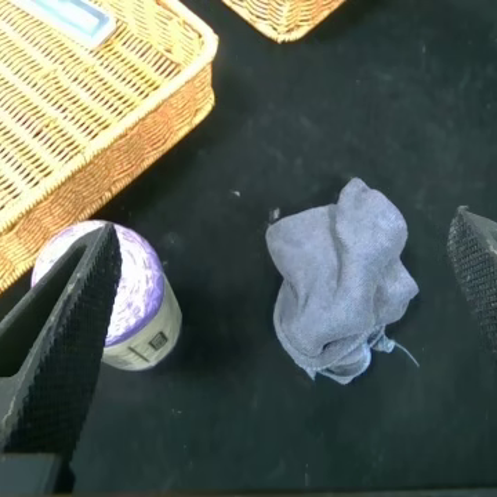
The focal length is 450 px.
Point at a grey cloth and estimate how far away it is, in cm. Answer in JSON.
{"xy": [347, 291], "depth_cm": 27.1}
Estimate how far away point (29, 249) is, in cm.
30.6
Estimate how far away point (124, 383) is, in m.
0.297
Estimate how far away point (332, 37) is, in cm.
42.1
